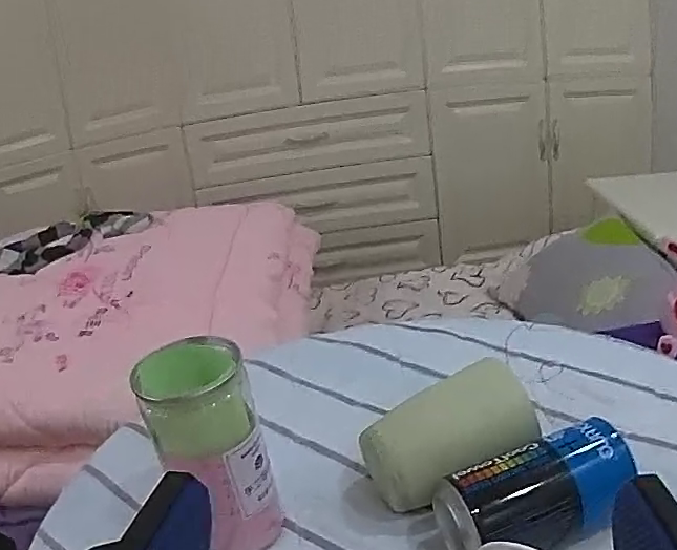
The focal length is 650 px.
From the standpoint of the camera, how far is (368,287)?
1.746 meters

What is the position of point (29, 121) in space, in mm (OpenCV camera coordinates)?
(-1049, -526, 1973)

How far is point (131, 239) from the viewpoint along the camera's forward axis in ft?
4.819

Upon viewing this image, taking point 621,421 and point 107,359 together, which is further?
point 107,359

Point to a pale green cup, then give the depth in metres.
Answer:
[447,445], 0.382 metres

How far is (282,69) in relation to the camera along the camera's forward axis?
195.3cm

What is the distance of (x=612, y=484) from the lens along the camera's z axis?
329 millimetres

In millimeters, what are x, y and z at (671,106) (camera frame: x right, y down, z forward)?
(1070, -571, 1868)

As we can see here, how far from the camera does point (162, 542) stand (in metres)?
0.095

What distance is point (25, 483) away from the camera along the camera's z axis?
2.955ft

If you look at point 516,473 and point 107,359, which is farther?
point 107,359

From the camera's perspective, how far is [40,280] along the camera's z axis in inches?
53.30

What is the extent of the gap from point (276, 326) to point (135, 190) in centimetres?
114.2

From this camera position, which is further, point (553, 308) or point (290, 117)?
point (290, 117)

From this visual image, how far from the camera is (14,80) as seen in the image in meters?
1.918

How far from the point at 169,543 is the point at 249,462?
0.275 m

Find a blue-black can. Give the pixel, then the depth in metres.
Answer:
(536, 485), 0.327 metres

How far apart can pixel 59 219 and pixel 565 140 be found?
1.744 metres

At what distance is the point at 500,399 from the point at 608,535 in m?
0.110
